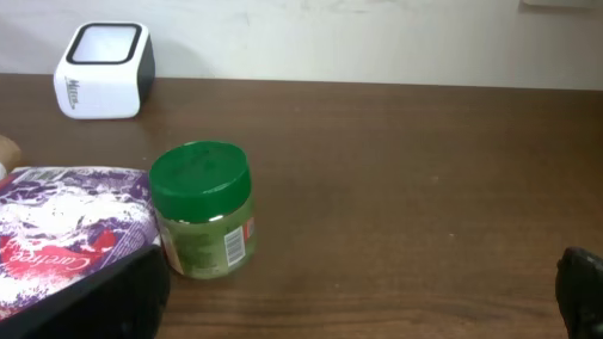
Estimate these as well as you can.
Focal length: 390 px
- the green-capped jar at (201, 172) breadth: 62 mm
